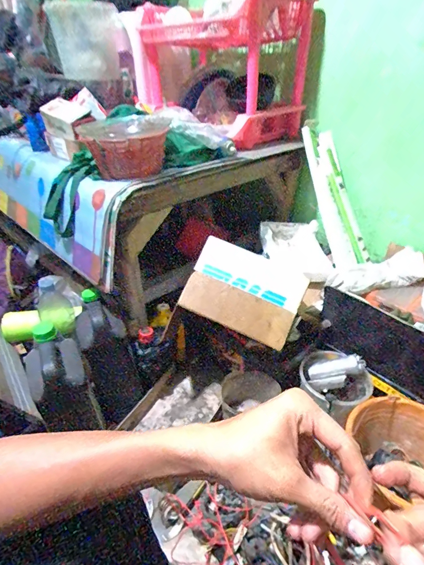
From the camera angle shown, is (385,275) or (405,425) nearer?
(405,425)

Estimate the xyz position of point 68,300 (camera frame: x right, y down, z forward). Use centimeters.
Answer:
(-46.3, 6.0, 107.3)

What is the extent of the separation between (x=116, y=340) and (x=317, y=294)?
593 mm

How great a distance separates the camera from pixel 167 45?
3.168 feet

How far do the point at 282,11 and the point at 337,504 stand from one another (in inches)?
43.31

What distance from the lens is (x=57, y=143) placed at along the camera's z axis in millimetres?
957

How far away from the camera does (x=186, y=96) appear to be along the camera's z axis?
105.8cm

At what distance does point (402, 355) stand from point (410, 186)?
18.93 inches

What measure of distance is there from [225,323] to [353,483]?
542 millimetres

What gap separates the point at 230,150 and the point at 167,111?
0.182 meters

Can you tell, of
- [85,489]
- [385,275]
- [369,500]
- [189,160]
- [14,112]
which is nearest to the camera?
[369,500]

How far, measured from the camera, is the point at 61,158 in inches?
39.99

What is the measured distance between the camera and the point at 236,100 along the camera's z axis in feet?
3.566

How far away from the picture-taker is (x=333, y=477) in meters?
0.246

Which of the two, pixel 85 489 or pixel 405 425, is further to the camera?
pixel 405 425

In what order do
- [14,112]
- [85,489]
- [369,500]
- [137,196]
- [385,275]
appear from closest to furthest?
[369,500], [85,489], [137,196], [385,275], [14,112]

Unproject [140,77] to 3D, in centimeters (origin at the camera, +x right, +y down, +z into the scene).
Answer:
(-23.6, -68.2, 112.1)

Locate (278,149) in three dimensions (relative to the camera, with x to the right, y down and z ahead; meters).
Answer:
(0.200, -0.396, 0.994)

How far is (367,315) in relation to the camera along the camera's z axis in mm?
818

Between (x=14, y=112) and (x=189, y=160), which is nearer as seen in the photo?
(x=189, y=160)

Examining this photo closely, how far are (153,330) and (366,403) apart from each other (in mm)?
557

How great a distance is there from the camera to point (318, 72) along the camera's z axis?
1006 mm

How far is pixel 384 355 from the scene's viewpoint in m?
0.803
